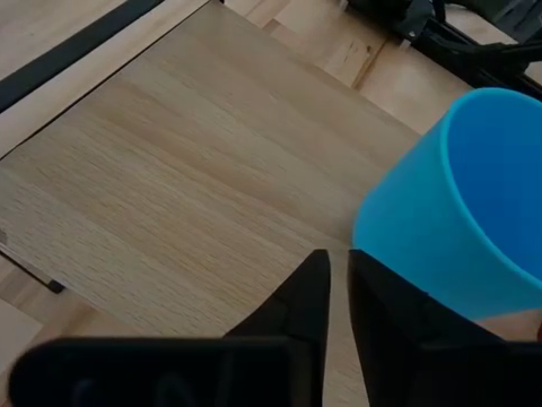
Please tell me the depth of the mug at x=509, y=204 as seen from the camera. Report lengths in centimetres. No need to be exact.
19
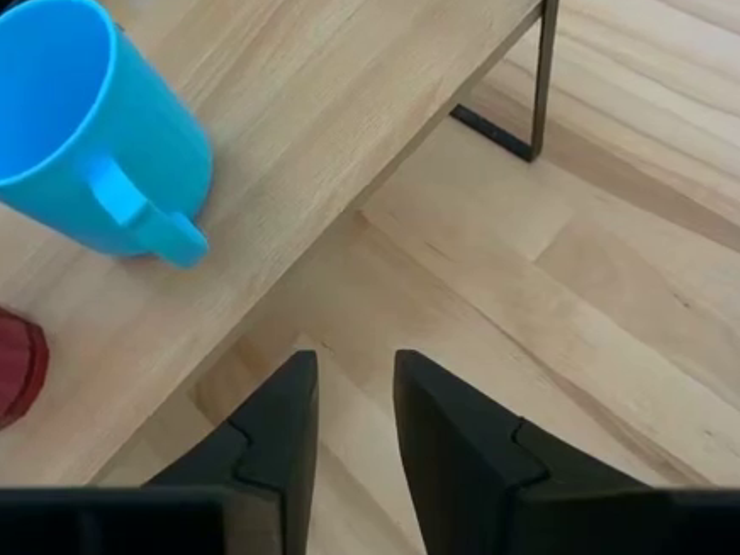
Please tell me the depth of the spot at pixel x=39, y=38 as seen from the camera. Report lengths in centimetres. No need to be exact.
21
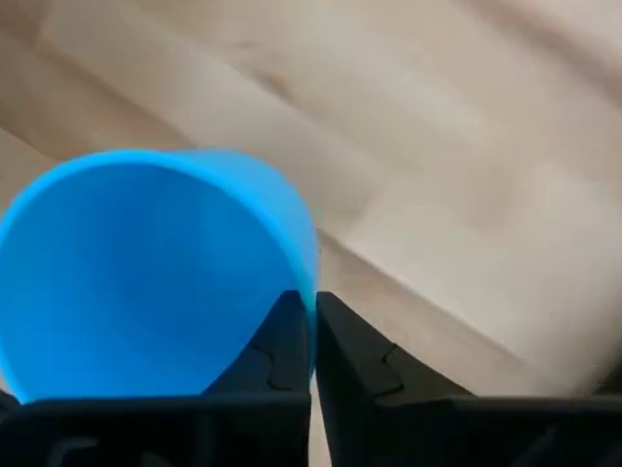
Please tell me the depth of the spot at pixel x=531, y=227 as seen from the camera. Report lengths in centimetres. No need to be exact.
22
